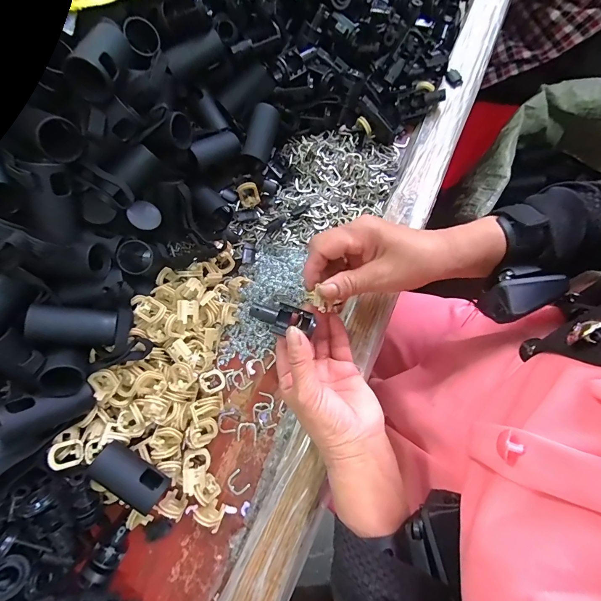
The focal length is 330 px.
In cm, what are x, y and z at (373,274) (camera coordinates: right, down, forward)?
(5.6, -2.0, 24.9)

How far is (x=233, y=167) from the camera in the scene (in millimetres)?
370

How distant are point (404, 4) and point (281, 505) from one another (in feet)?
1.78

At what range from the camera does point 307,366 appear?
9.46 inches

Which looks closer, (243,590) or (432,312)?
(243,590)

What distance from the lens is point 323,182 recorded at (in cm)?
36.5

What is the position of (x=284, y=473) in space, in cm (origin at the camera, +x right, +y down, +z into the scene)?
(-1.4, 15.5, 29.2)

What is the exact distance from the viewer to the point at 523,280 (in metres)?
0.26

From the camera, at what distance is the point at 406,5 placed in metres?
0.38

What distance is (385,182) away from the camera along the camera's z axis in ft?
1.19

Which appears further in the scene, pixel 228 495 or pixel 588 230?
pixel 228 495

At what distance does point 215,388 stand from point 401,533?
0.19 meters

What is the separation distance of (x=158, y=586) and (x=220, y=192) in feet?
1.25

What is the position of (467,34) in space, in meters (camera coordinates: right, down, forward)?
(0.201, -0.321, 0.395)

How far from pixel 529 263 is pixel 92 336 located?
366 mm

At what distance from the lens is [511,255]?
0.860ft

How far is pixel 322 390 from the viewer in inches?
9.50

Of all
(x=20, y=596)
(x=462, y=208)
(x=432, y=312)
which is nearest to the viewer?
(x=20, y=596)

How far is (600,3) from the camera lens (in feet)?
1.44

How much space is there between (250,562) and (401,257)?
0.919 ft

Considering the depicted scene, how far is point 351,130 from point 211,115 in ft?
0.52

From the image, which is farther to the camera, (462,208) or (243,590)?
(462,208)

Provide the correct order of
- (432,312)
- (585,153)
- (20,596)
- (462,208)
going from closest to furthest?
(20,596) < (432,312) < (462,208) < (585,153)
